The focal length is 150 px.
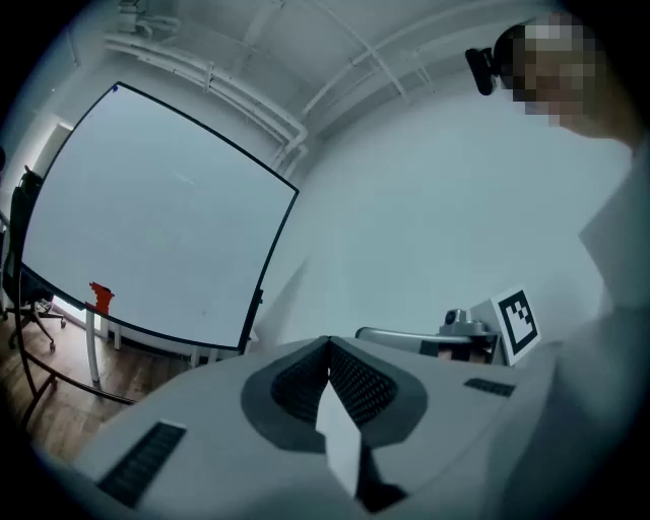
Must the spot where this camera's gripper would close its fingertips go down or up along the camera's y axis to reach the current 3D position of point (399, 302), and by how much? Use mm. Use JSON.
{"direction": "down", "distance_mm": 113}

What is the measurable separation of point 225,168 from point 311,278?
781mm

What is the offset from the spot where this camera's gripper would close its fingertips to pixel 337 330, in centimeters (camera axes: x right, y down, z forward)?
(5.2, 29.1, 59.1)

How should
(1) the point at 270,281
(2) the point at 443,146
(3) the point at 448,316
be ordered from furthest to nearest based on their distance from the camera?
(1) the point at 270,281, (2) the point at 443,146, (3) the point at 448,316

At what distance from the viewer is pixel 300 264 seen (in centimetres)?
116.8

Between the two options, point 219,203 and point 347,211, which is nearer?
point 219,203

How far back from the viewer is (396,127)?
3.173 feet

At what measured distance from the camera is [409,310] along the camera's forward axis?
512 millimetres

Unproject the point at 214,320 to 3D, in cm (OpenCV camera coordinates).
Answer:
(-49.5, 27.4, 57.4)

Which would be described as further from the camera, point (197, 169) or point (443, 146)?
point (443, 146)

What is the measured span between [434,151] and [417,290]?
0.778 meters

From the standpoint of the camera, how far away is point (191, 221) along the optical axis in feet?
1.610

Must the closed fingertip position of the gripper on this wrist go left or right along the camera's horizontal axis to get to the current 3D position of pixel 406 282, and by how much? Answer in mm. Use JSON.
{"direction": "right", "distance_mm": 314}

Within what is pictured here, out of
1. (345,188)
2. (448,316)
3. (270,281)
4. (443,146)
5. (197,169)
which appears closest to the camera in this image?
(448,316)

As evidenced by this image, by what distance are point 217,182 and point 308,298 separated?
2.596 feet

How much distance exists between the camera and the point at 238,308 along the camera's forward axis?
0.646 m

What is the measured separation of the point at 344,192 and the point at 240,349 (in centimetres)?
122.7

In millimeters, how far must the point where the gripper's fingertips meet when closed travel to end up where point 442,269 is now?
554

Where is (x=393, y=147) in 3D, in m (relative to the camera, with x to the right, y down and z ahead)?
(0.490, -0.803, 0.902)

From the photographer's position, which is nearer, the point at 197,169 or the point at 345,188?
the point at 197,169

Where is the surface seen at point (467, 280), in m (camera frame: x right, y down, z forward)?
(0.474, 0.071, 0.399)

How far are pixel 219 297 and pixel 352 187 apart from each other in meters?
1.081

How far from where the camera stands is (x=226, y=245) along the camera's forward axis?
598mm

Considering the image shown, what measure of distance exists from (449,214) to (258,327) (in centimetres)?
158.6

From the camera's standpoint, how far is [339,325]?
27.77 inches

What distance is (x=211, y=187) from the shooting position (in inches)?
20.65

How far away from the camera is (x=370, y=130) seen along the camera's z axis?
1.246 metres
